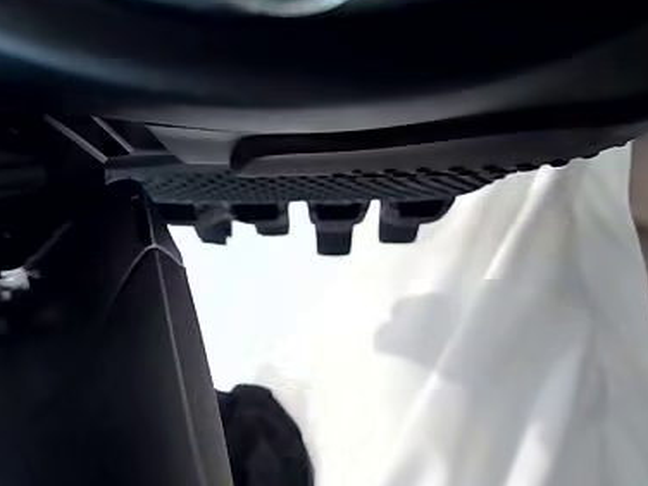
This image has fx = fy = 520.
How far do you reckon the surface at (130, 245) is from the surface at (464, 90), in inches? roughly 1.6in
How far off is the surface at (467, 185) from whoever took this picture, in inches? roughly 3.3in
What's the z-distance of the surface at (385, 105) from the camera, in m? roughly 0.059m
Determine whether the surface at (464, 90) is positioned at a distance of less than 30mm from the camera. nope
